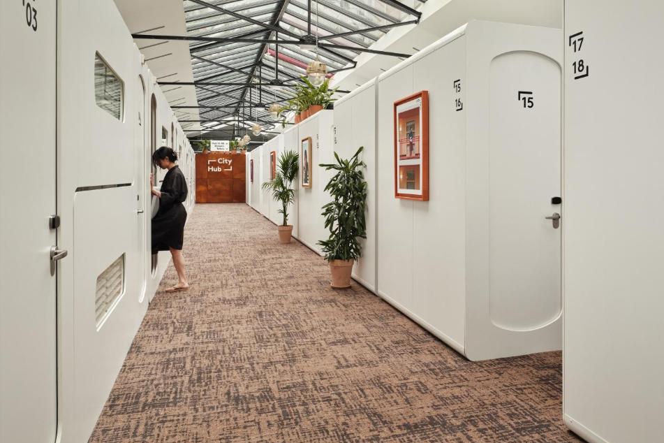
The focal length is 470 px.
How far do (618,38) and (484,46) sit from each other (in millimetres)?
1248

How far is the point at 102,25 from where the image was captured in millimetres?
2390

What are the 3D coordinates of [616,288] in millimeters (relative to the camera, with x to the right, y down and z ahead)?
(1169, 277, 1936)

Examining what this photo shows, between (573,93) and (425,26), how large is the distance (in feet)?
24.8

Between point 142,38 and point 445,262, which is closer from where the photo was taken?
point 445,262

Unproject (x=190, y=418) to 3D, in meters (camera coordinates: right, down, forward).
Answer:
(-0.70, 0.98, 2.36)

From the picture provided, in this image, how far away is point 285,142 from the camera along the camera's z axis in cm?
1007

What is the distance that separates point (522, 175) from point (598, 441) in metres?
1.72

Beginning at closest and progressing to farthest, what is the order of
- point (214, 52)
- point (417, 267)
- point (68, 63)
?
point (68, 63) → point (417, 267) → point (214, 52)

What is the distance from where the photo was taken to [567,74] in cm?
214

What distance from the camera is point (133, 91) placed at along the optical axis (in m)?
3.36

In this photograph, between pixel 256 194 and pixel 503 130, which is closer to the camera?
pixel 503 130

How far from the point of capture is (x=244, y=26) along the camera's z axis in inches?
449

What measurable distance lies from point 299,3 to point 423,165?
315 inches

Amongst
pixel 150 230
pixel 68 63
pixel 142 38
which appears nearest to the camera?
pixel 68 63

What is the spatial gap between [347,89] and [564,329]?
12.9 m

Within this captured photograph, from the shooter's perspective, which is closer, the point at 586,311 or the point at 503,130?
the point at 586,311

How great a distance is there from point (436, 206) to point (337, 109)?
2716 millimetres

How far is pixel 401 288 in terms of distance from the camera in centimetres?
411

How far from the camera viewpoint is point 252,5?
397 inches

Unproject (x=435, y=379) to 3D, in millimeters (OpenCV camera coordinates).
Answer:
(615, 940, 2812)

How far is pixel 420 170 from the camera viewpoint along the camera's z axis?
3.61 metres

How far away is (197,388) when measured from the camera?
2.71 meters
